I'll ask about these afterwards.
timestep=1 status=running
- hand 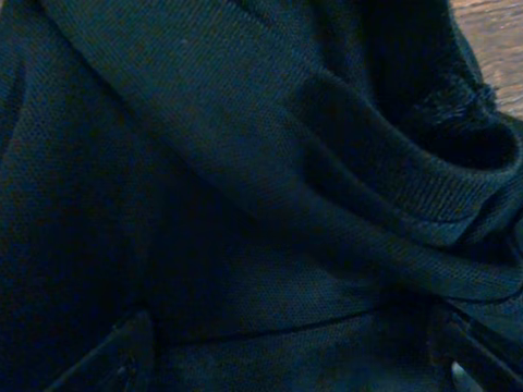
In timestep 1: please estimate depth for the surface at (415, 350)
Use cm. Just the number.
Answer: 9.8
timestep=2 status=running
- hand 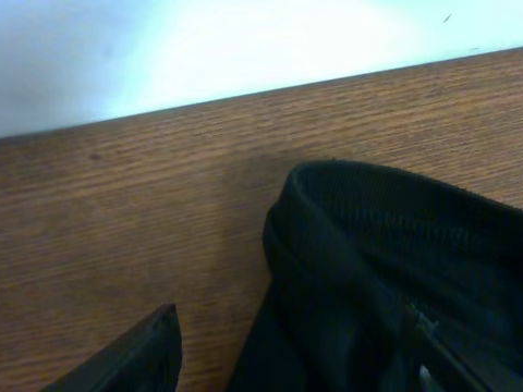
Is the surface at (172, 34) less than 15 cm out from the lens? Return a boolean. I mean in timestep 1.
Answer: True
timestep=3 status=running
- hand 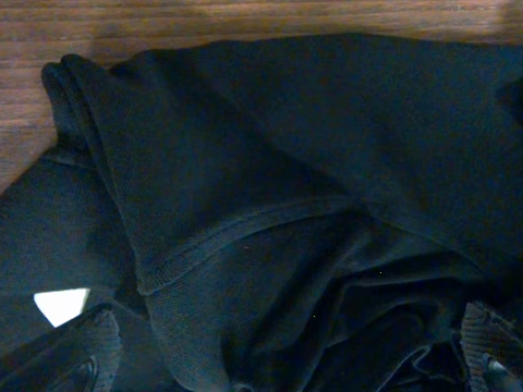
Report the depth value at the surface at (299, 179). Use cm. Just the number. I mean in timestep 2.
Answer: 11.7
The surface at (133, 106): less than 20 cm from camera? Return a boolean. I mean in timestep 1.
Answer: True
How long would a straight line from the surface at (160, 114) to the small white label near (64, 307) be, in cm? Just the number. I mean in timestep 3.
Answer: 10.9
